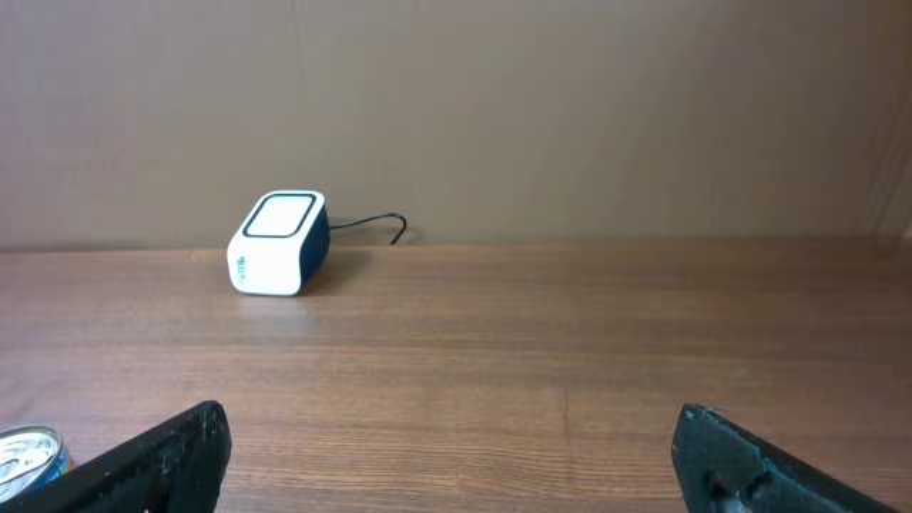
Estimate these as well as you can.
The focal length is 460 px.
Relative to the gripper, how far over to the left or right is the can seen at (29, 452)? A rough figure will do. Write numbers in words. left by twenty-seven centimetres
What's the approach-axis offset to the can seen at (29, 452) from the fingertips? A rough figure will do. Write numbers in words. fourteen centimetres
